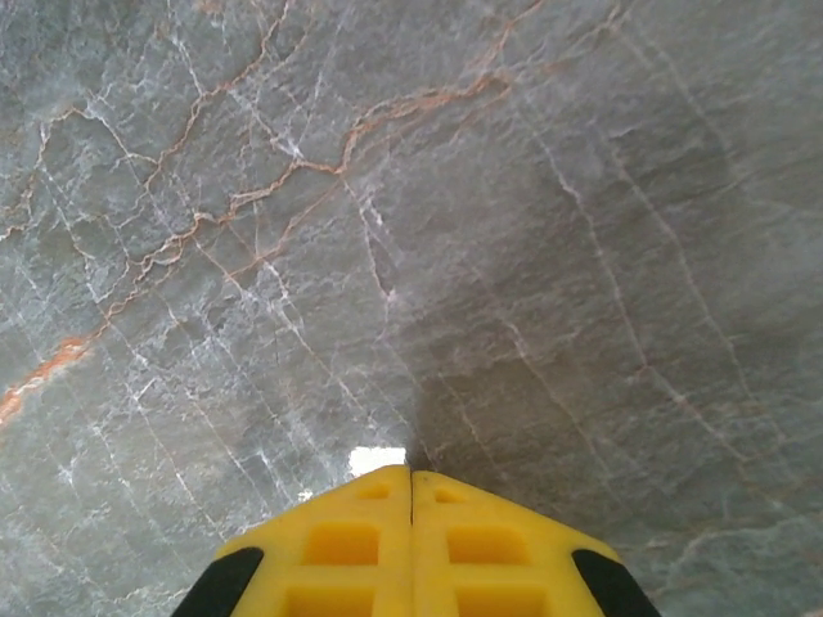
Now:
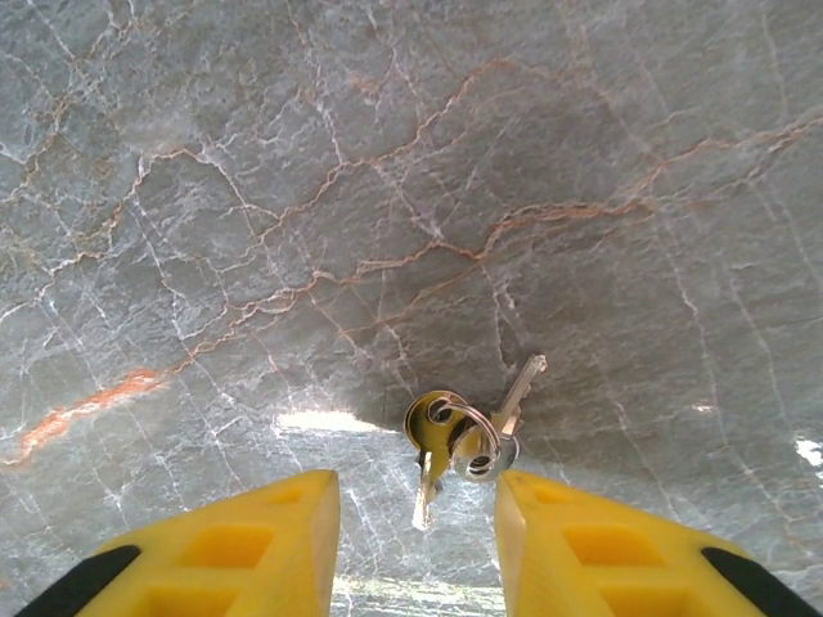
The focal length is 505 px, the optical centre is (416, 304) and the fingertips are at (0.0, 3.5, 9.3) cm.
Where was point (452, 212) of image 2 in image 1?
[306, 126]
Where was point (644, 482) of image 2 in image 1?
[558, 422]
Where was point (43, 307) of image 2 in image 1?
out of view
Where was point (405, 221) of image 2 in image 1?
[265, 145]
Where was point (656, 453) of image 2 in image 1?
[565, 383]
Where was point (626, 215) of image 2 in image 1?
[481, 94]
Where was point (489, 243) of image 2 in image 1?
[346, 154]
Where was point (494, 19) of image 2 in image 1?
out of view
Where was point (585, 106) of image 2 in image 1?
out of view
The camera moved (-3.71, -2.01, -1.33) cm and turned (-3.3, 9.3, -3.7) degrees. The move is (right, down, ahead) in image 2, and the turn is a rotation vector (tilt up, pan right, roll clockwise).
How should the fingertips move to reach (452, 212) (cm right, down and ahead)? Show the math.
In image 1: (306, 126)
Lens distortion: small
With the camera's turn undone = (306, 126) rotated by (3.3, -9.3, 3.7) degrees = (226, 73)
Shift in x = 226 - 452 = -226 px
Pixels from centre = 226 - 416 = -190 px
Depth = (focal length * move right - pixels from centre * move ahead) / shift = (505 * (-3.71) - (-190) * (-1.33)) / (-226) = (-1873.55 - 252.7) / (-226) = -2126.25 / (-226) = 9.4 cm
Right of the camera = (x - centre x) * depth / focal length = (452 - 416) * 9.4 / 505 = 0.7 cm
Down from the camera = (y - centre y) * depth / focal length = (212 - 304) * 9.4 / 505 = -1.7 cm
From the fingertips = (right, down, depth) - fingertips = (0.7, -1.7, 9.4) - (0.0, 3.5, 9.3) = (0.7, -5.2, 0.1) cm
Between the fingers? no
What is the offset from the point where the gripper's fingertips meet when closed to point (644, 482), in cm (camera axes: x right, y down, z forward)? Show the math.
In image 1: (558, 422)
Lens distortion: small
With the camera's turn undone = (558, 422) rotated by (3.3, -9.3, 3.7) degrees = (465, 395)
Shift in x = 465 - 644 = -179 px
Pixels from centre = 465 - 416 = 49 px
Depth = (focal length * move right - pixels from centre * move ahead) / shift = (505 * (-3.71) - 49 * (-1.33)) / (-179) = (-1873.55 - (-65.17)) / (-179) = -1808.38 / (-179) = 10.1 cm
Right of the camera = (x - centre x) * depth / focal length = (644 - 416) * 10.1 / 505 = 4.6 cm
Down from the camera = (y - centre y) * depth / focal length = (482 - 304) * 10.1 / 505 = 3.6 cm
From the fingertips = (right, down, depth) - fingertips = (4.6, 3.6, 10.1) - (0.0, 3.5, 9.3) = (4.6, 0.1, 0.8) cm
Between the fingers? maybe
